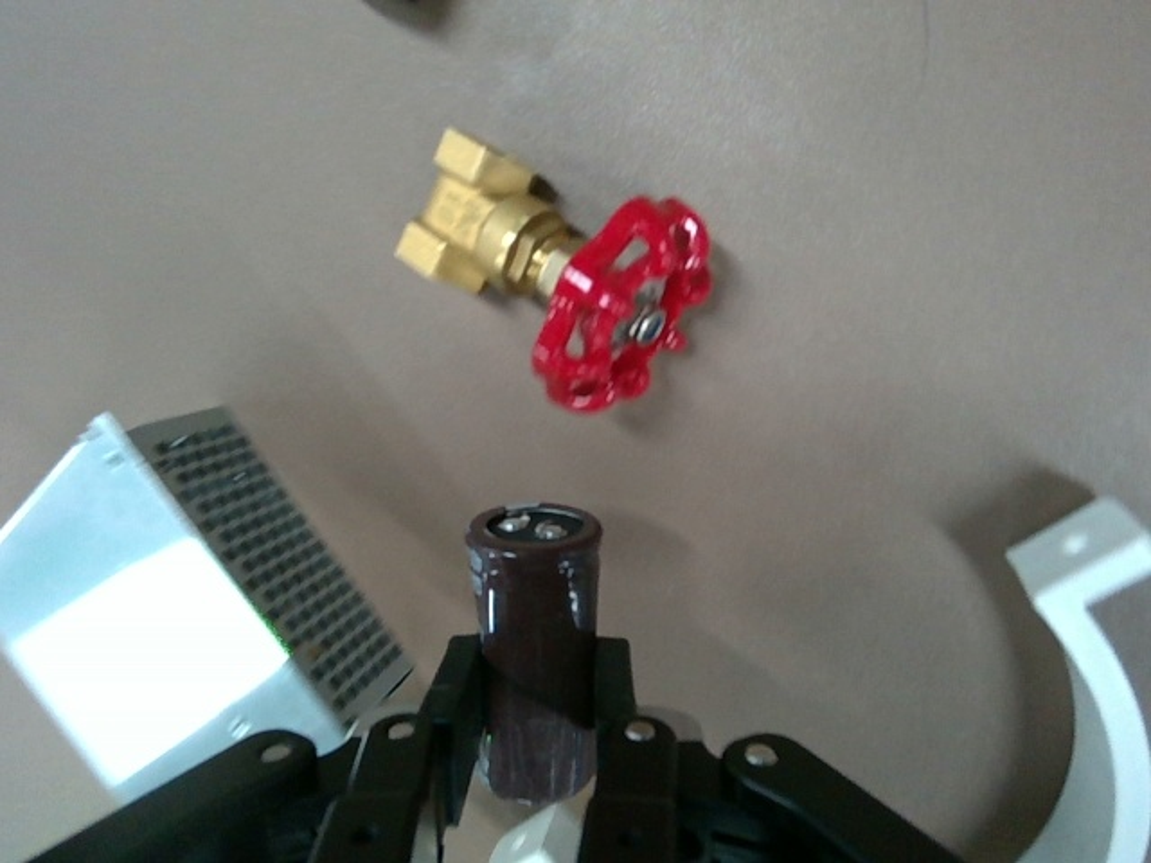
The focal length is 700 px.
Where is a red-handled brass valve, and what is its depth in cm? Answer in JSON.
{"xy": [619, 304], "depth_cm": 13.9}
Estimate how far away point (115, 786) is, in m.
0.224
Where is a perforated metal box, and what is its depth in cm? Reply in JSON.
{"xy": [180, 578], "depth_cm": 19.7}
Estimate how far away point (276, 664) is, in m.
0.194
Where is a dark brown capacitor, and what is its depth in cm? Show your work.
Location: (533, 596)
Edges: (534, 506), (534, 802)
Size in pixels = 802 - 506 = 296 px
Real size ~ 6.7 cm
Distance = focal length * real size / size in pixels = 700 * 6.7 / 296 = 15.8 cm
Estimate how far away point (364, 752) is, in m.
0.112
